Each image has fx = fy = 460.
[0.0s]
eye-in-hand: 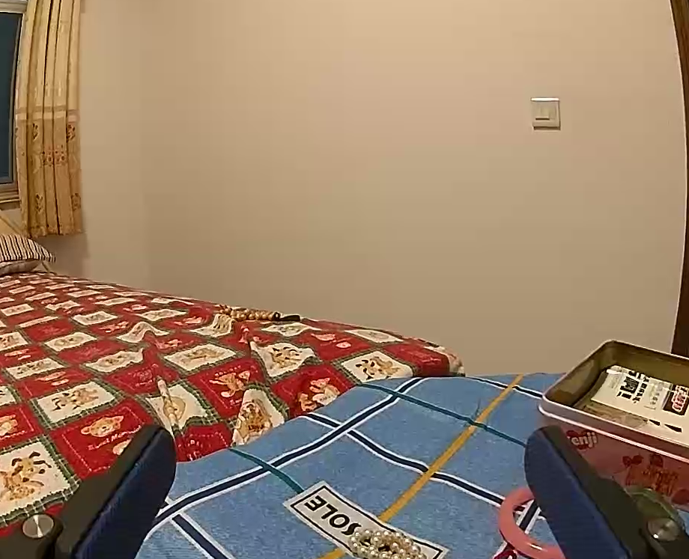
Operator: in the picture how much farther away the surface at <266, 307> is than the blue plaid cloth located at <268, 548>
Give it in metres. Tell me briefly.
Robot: 1.74m.
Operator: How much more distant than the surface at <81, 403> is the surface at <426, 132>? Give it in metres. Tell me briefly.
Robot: Approximately 1.06m.
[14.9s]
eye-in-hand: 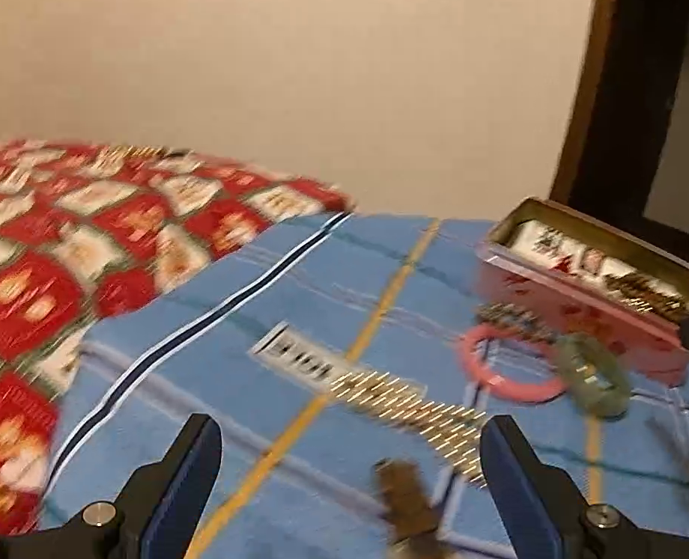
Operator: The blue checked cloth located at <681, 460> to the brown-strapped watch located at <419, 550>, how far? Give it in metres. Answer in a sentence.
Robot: It comes to 0.20m.
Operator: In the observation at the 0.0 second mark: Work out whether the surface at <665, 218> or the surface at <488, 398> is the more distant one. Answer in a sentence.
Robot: The more distant is the surface at <665, 218>.
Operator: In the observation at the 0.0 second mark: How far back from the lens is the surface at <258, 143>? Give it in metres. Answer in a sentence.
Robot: Its depth is about 1.83m.
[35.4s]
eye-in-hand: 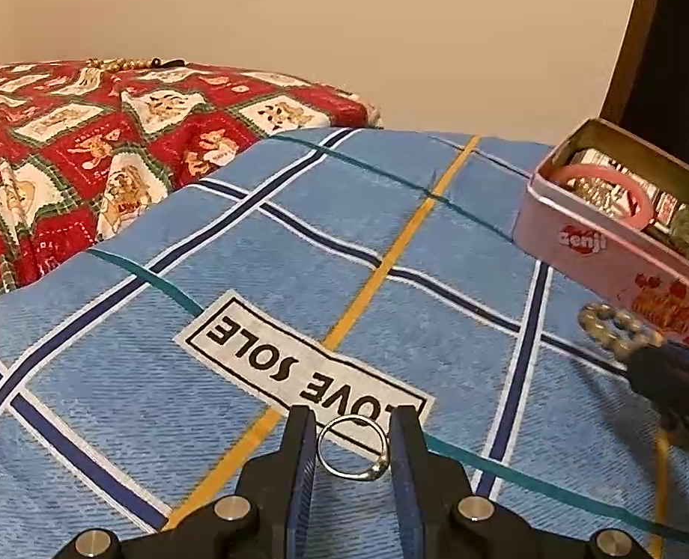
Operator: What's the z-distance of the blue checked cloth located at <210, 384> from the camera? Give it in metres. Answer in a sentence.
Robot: It's about 0.16m away.
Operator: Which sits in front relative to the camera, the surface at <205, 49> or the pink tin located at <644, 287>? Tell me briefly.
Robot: The pink tin located at <644, 287>, I think.
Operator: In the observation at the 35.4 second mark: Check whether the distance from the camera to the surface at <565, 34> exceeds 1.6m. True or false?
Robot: false
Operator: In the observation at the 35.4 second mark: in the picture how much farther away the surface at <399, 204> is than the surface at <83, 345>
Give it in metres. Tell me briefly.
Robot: 0.12m farther.
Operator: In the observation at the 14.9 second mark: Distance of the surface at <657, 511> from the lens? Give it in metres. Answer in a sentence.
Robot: That's 0.19m.
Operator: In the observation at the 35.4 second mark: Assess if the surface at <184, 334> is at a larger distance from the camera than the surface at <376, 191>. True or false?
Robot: false
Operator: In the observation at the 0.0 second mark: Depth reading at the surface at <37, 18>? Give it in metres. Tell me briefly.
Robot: Roughly 1.60m.
